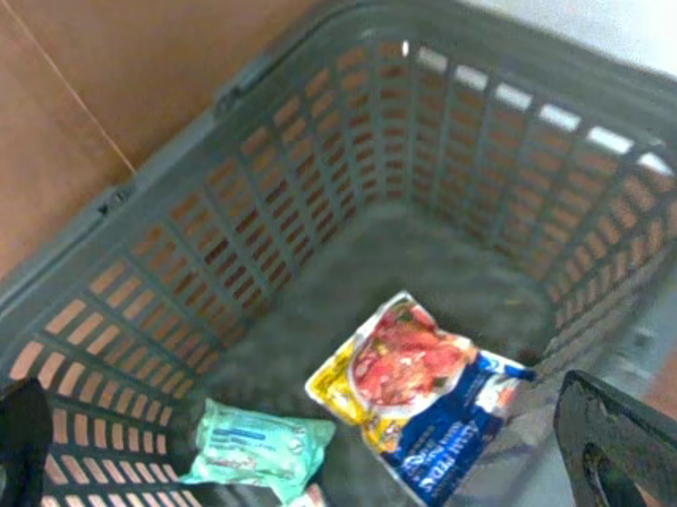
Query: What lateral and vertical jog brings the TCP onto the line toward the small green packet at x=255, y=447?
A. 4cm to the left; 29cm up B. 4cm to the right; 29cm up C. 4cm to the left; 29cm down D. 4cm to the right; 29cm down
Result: C
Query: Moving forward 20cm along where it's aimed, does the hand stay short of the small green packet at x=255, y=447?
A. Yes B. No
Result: A
